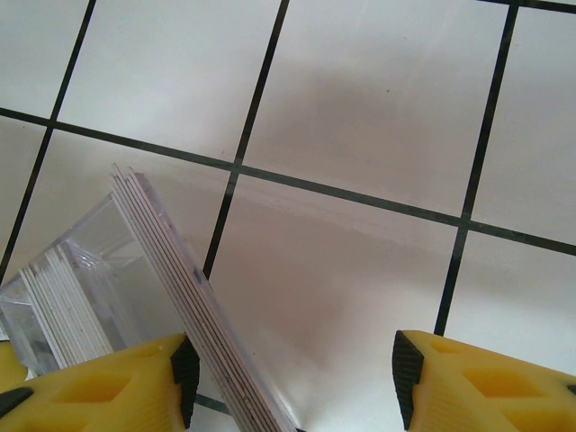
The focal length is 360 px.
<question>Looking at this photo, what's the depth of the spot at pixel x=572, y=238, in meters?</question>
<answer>0.139 meters</answer>
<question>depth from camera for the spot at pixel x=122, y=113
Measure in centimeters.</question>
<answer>17.2 centimeters</answer>
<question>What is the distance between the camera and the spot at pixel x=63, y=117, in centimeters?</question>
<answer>17.6 centimeters</answer>
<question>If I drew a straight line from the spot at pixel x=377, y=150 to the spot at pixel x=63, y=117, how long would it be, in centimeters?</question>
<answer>15.4 centimeters</answer>
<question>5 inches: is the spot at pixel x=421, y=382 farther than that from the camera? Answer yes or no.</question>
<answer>No</answer>
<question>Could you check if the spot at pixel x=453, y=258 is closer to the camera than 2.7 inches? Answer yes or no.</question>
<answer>No</answer>
